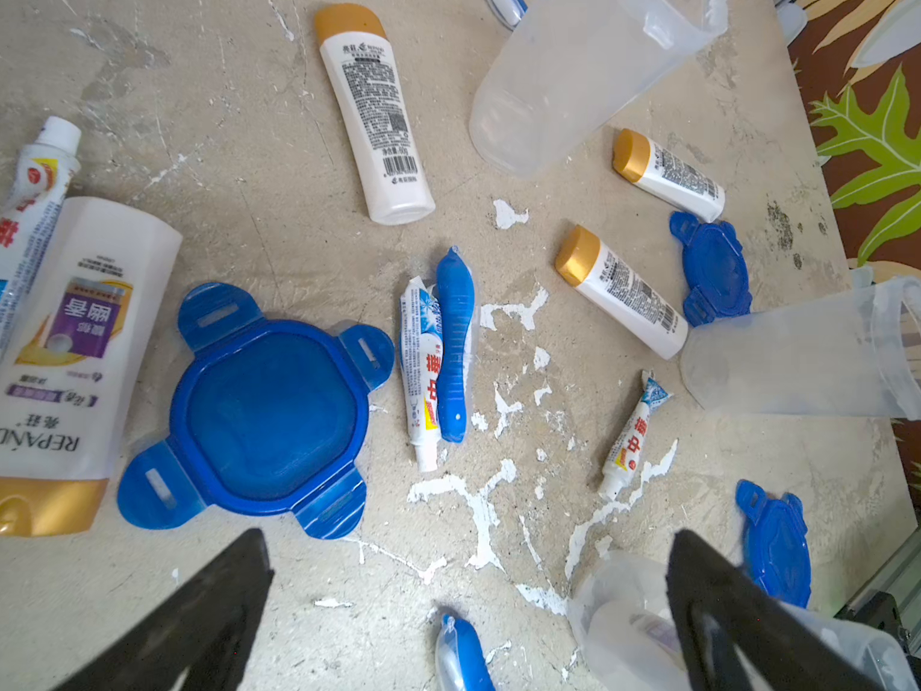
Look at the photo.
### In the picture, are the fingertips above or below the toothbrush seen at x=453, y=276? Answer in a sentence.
The fingertips appear below the toothbrush seen at x=453, y=276 in the picture.

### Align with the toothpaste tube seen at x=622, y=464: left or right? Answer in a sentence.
The answer is right.

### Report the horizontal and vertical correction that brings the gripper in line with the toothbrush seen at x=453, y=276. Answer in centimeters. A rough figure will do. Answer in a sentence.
Slide 1 centimetre to the left and 0 centimetres up.

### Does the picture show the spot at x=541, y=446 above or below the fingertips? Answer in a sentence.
The spot at x=541, y=446 appears above the fingertips in the picture.

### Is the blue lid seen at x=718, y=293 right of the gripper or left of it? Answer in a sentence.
That's right.

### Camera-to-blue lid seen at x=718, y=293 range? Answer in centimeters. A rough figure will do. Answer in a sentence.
It's 38 centimetres away.

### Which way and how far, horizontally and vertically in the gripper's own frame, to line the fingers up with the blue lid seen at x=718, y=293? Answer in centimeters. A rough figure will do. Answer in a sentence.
To line the gripper up with the blue lid seen at x=718, y=293 in its own frame, it should move 23 centimetres right and 6 centimetres down.

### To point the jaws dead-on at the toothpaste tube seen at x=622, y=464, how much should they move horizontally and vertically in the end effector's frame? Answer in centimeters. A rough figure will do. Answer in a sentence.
In the gripper's own frame, pointing the fingers straight at the toothpaste tube seen at x=622, y=464 calls for a shift of 10 centimetres right and 12 centimetres down.

